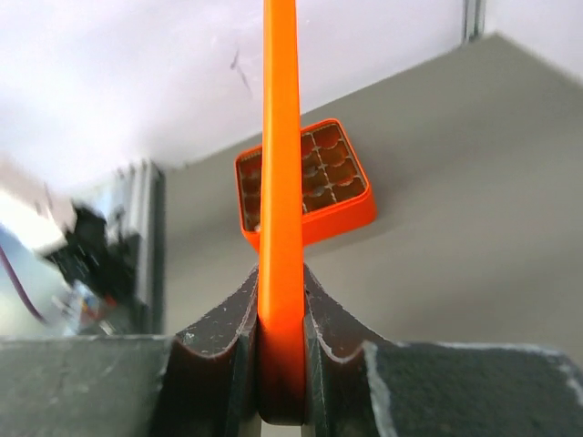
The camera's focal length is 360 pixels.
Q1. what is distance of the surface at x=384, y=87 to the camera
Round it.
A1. 67 centimetres

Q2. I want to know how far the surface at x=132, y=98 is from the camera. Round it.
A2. 68 centimetres

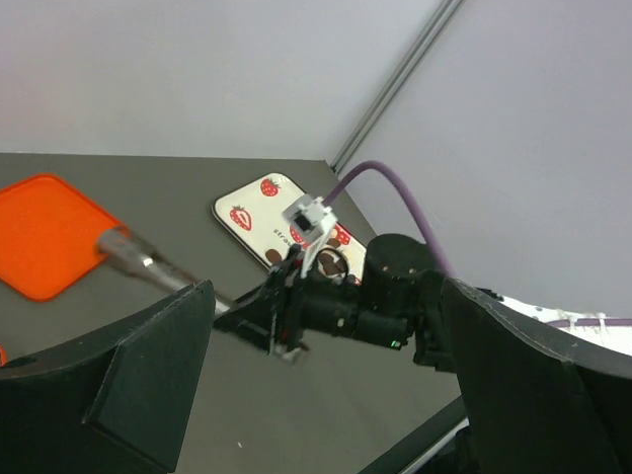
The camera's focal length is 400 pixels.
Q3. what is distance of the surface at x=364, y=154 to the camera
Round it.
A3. 112 centimetres

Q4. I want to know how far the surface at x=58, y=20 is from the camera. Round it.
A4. 55 centimetres

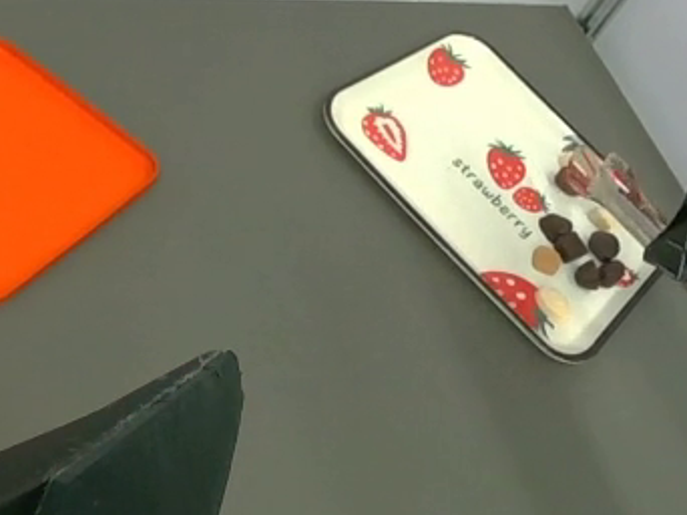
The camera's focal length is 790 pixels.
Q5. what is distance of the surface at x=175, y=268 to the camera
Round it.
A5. 63 centimetres

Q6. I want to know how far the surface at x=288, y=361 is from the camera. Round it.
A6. 62 centimetres

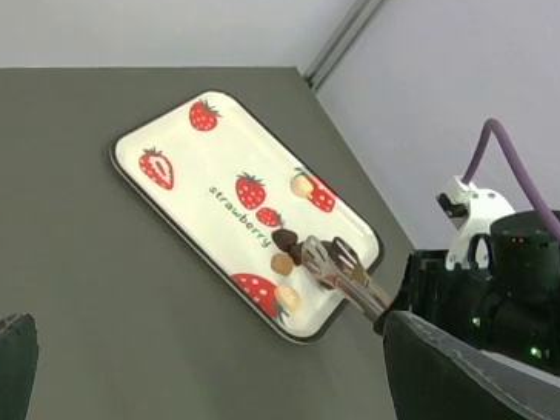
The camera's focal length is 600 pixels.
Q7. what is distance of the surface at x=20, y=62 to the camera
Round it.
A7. 75 centimetres

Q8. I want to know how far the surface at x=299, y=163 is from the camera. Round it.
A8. 91 centimetres

